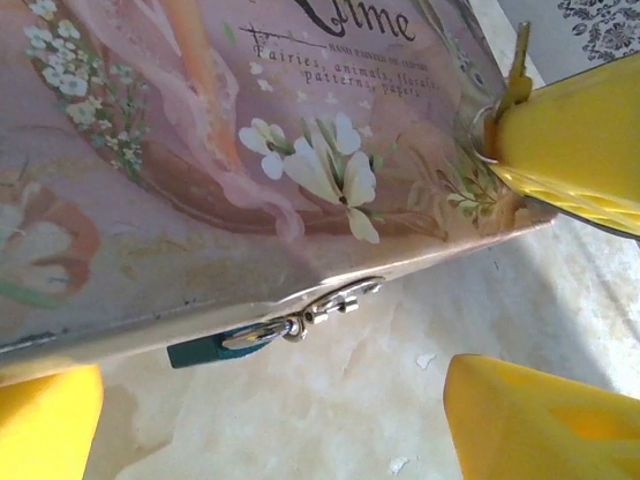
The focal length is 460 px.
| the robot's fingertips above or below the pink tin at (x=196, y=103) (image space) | below |
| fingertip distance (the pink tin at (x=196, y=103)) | 56 millimeters |
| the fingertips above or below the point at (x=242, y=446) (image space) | above |
